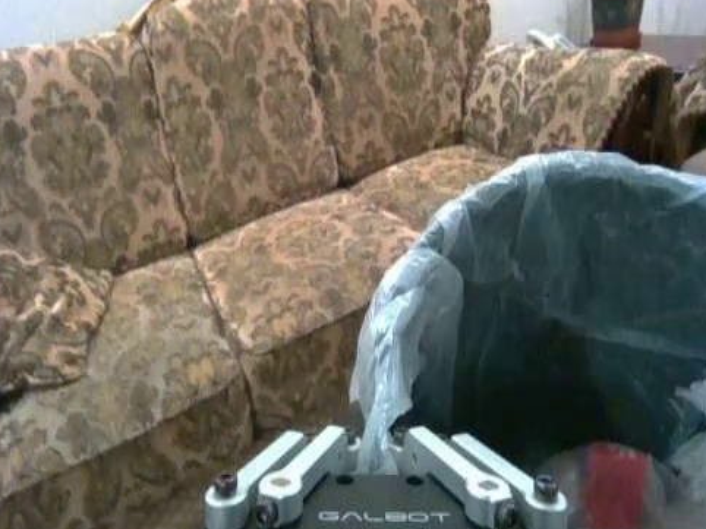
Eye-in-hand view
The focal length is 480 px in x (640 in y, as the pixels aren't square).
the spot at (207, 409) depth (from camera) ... 39.1 inches
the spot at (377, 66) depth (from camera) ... 67.0 inches
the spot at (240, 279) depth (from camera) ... 49.7 inches
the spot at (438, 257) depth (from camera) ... 9.2 inches
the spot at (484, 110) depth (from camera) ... 71.0 inches
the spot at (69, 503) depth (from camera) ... 35.3 inches
